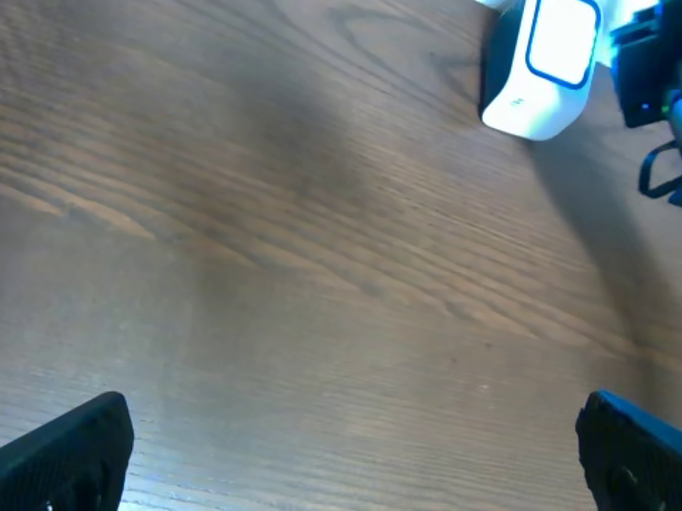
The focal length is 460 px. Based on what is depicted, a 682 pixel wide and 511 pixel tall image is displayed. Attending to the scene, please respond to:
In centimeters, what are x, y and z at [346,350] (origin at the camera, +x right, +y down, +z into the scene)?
(0.5, 7.5, 36.4)

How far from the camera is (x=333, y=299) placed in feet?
1.216

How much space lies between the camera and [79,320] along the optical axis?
12.20 inches

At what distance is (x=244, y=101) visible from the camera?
0.384 meters

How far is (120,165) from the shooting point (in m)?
0.340

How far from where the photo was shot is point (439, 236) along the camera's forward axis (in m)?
0.416

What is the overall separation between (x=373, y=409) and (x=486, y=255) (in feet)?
0.578

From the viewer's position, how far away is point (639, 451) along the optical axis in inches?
2.89

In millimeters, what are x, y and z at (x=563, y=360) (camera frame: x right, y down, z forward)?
(210, 100, 430)

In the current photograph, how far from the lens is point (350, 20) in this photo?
438mm

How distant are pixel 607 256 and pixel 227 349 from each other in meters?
0.395

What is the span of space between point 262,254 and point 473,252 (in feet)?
0.635

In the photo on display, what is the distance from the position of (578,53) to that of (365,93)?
0.203m

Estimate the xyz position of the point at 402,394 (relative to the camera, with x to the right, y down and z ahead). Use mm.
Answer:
(49, 112, 371)

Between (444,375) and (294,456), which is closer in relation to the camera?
(294,456)

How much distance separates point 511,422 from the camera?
0.398 metres

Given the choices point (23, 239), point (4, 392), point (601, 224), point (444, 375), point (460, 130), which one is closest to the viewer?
point (4, 392)

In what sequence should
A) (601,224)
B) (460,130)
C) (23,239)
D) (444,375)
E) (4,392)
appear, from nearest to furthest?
(4,392), (23,239), (444,375), (460,130), (601,224)

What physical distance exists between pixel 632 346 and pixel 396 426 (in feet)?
0.905

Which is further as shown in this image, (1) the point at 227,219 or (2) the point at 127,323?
(1) the point at 227,219

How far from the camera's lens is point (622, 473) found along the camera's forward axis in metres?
0.079

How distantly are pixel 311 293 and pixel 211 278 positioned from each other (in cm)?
7.7

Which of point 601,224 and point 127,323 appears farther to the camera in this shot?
point 601,224
